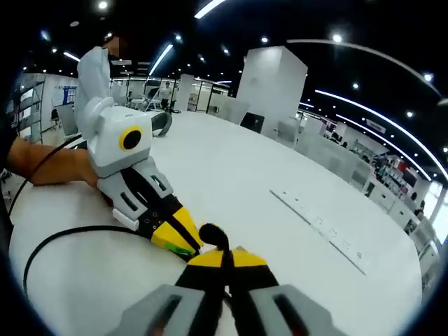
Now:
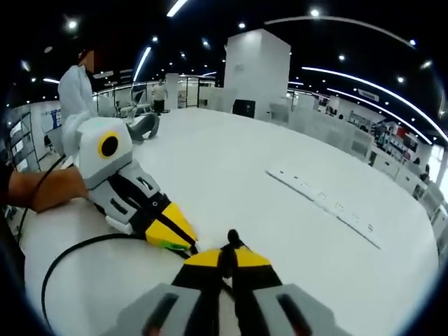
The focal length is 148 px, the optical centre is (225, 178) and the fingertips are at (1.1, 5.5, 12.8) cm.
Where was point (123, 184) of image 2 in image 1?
[136, 179]
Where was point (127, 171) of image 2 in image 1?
[142, 166]
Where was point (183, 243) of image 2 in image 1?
[188, 248]
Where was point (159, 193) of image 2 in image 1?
[171, 195]
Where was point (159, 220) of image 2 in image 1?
[168, 222]
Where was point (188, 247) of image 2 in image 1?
[192, 252]
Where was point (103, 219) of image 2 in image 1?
[107, 210]
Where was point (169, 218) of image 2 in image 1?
[179, 221]
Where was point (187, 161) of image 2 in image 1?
[195, 167]
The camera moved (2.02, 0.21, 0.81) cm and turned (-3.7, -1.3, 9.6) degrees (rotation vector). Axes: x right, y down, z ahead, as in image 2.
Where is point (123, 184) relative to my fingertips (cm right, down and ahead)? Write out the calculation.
Match in image 1: (136, 179)
Lens distortion: too large to triangulate
Depth ≈ 14.7 cm
Right of the camera ≈ -12.2 cm
Down from the camera ≈ 0.7 cm
From the fingertips = (right, down, depth) - fingertips = (-12.2, 0.7, 14.7) - (1.1, 5.5, 12.8) = (-13.3, -4.8, 1.9) cm
Between the fingers? no
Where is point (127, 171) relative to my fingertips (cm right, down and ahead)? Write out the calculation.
Match in image 1: (142, 166)
Lens distortion: too large to triangulate
Depth ≈ 15.3 cm
Right of the camera ≈ -12.0 cm
Down from the camera ≈ -0.9 cm
From the fingertips = (right, down, depth) - fingertips = (-12.0, -0.9, 15.3) - (1.1, 5.5, 12.8) = (-13.1, -6.4, 2.5) cm
Between the fingers? no
